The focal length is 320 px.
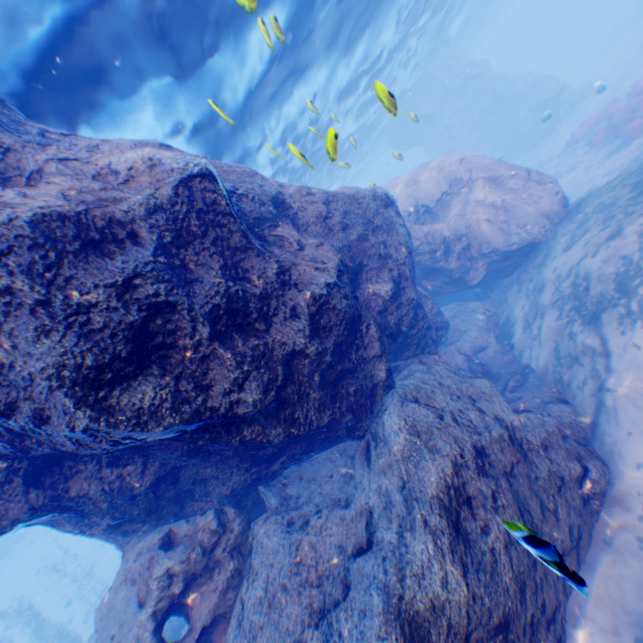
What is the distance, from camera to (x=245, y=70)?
10.8 m

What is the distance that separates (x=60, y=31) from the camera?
19.5 feet

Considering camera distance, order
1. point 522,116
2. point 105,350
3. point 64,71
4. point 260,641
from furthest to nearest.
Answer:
point 522,116 > point 64,71 > point 260,641 > point 105,350

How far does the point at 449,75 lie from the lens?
3191 centimetres

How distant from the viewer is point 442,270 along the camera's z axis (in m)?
11.3

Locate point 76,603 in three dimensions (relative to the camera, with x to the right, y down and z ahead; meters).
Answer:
(-34.03, 39.20, 44.72)

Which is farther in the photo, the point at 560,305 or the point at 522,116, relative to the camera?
the point at 522,116

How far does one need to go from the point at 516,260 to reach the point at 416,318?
574cm

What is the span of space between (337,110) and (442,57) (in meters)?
21.0

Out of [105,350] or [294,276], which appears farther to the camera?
[294,276]

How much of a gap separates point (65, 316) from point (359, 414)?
4502 millimetres

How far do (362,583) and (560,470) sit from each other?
379cm

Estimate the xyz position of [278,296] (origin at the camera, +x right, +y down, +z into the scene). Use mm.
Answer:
(-643, -371, 4840)

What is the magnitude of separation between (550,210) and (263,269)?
34.7 feet

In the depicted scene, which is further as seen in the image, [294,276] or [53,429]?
[294,276]

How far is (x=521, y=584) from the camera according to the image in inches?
162

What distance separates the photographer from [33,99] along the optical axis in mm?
6359

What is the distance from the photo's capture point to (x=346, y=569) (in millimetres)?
4246

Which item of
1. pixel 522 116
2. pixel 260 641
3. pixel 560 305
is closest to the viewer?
pixel 260 641

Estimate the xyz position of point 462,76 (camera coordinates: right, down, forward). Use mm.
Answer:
(13680, -23708, 31156)

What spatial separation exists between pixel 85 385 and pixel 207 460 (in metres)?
2.82

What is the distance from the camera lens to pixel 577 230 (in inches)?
344

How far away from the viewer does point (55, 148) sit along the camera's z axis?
565 centimetres
